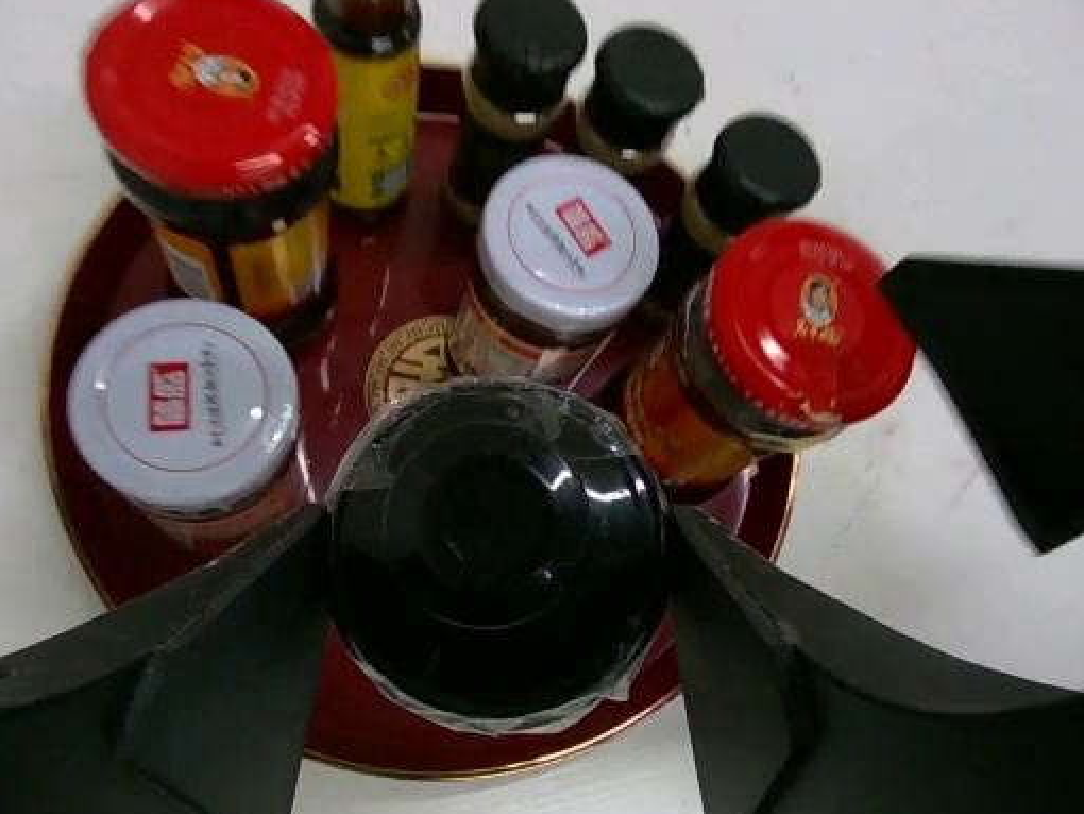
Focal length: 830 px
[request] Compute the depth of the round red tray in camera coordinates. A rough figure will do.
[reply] Around 36 cm
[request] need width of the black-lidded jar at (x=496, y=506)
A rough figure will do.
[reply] Around 5 cm
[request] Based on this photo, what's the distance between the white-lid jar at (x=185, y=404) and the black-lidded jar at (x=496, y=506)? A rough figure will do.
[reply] Around 15 cm
